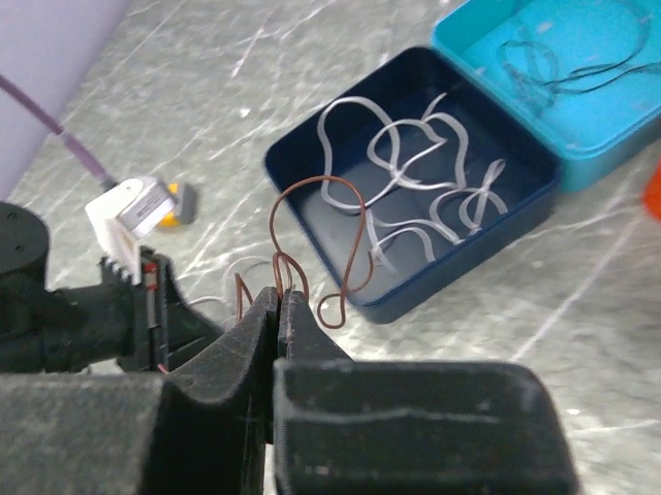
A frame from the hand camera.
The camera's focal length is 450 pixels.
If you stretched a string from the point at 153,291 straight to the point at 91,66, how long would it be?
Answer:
Looks like 55.6 centimetres.
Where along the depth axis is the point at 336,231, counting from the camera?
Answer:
The depth is 42.2 centimetres.
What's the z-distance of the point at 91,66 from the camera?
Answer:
Its depth is about 68.5 centimetres.
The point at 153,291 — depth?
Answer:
About 31.0 centimetres.
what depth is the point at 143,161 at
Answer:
Maybe 54.4 centimetres.
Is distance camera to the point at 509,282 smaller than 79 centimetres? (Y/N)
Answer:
Y
